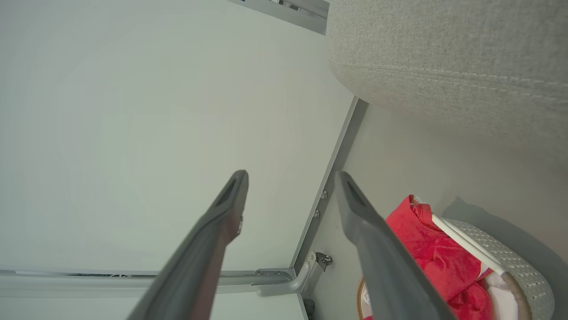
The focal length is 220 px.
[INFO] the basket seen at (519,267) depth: 27.1 cm
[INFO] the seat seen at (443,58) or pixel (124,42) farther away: pixel (124,42)
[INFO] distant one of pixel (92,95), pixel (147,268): pixel (147,268)
